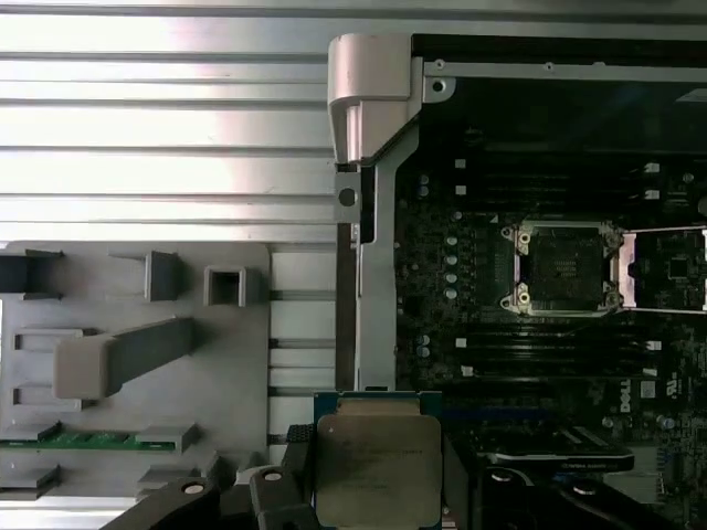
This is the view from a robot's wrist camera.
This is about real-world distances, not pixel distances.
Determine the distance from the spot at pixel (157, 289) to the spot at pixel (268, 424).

14.0 cm

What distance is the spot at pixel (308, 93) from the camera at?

36.8 cm

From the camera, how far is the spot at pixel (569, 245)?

34.3 cm

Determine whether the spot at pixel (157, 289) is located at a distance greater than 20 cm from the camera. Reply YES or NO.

YES

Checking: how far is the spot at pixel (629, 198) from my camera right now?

34.2 cm

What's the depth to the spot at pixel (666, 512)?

34.5 cm

